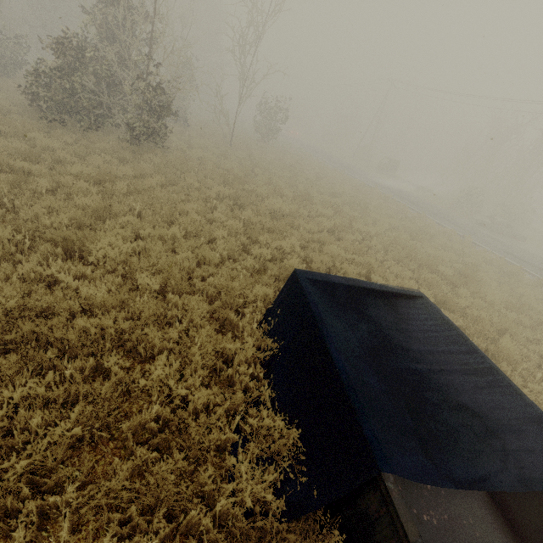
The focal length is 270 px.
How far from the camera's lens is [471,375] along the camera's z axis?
4.02m

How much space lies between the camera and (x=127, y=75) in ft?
48.1

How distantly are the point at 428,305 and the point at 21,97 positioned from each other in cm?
2036

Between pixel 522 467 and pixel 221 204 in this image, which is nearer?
pixel 522 467

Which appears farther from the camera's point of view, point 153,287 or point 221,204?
point 221,204

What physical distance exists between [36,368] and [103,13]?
52.1ft

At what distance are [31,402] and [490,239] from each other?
24677mm

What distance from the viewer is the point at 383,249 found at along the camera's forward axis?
10867 millimetres

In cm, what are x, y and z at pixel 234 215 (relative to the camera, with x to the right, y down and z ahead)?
(-130, -199, 957)

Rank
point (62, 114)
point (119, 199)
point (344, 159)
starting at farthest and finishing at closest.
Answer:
point (344, 159) > point (62, 114) > point (119, 199)

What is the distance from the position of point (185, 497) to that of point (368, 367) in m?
2.61

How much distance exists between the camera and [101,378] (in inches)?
136

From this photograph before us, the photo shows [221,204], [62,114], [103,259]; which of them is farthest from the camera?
[62,114]

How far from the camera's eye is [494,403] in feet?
12.0

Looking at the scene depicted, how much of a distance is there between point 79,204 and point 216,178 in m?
6.08

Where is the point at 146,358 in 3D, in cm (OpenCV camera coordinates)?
(-193, 134, 419)

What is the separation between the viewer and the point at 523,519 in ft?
11.3

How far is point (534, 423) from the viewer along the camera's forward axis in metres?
3.39

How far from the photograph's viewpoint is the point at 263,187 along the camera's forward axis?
1307 centimetres

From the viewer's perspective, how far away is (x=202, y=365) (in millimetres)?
4062
